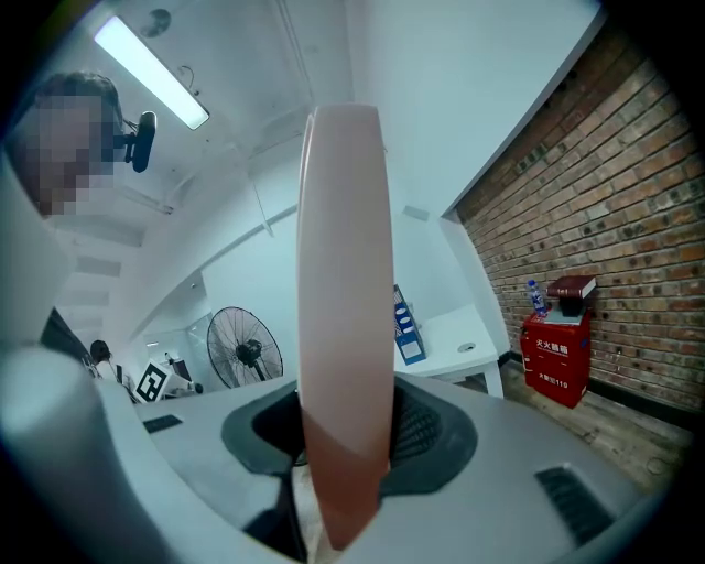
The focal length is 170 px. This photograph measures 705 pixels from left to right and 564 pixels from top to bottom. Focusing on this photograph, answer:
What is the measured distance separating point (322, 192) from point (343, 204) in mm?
12

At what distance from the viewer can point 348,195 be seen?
0.08m

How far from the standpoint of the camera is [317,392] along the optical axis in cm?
6.7

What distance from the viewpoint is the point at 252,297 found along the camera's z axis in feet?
4.78

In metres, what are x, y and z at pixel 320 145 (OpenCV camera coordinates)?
(-0.018, -0.078, 0.078)

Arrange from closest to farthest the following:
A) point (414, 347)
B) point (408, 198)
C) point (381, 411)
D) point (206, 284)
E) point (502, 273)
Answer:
point (381, 411), point (414, 347), point (502, 273), point (408, 198), point (206, 284)

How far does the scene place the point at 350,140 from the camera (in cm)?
8.3

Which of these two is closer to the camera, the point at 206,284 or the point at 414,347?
the point at 414,347

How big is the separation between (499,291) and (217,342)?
2.13m

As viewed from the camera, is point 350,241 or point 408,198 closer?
point 350,241

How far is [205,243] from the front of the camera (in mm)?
1550

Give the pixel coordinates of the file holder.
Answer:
(408, 326)

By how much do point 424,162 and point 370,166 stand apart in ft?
4.49

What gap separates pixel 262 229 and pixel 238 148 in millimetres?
1164

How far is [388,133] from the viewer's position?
3.933ft

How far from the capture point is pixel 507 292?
0.93 meters

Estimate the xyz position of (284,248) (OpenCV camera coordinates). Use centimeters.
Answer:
(-62.9, -32.1, 146.5)

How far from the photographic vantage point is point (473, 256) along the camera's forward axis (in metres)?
1.14
